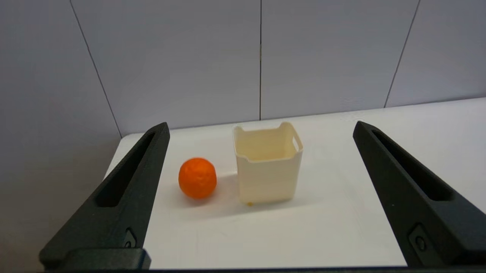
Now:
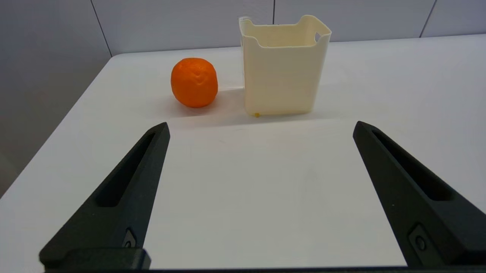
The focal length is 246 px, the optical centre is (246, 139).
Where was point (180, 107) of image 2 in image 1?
[185, 198]
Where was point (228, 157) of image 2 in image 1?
[228, 250]
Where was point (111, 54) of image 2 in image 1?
[121, 134]
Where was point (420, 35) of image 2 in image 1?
[384, 105]
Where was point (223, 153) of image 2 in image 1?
[224, 246]
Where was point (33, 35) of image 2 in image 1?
[55, 126]
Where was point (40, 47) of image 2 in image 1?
[59, 134]
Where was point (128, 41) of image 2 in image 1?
[136, 125]
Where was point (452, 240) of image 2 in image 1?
on the gripper
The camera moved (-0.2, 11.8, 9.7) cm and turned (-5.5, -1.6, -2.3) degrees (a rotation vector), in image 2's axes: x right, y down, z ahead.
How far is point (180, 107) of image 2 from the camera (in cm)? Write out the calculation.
In image 1: (185, 198)
Lens distortion: small
Without the rotation = (185, 198) rotated by (5.5, 1.6, 2.3) degrees = (191, 171)
Parallax in y = 171 - 107 = 64 px
Pixels from centre = 171 - 139 = 32 px
Depth = (focal length * move down - pixels from centre * move ahead) / parallax = (246 * 11.8 - 32 * 9.7) / 64 = (2902.8 - 310.4) / 64 = 2592.4 / 64 = 40.5 cm
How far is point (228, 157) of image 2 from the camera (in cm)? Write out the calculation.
In image 1: (228, 250)
Lens distortion: small
Without the rotation = (228, 250) rotated by (5.5, 1.6, 2.3) degrees = (232, 222)
Parallax in y = 222 - 157 = 65 px
Pixels from centre = 222 - 139 = 83 px
Depth = (focal length * move down - pixels from centre * move ahead) / parallax = (246 * 11.8 - 83 * 9.7) / 65 = (2902.8 - 805.1) / 65 = 2097.7 / 65 = 32.3 cm
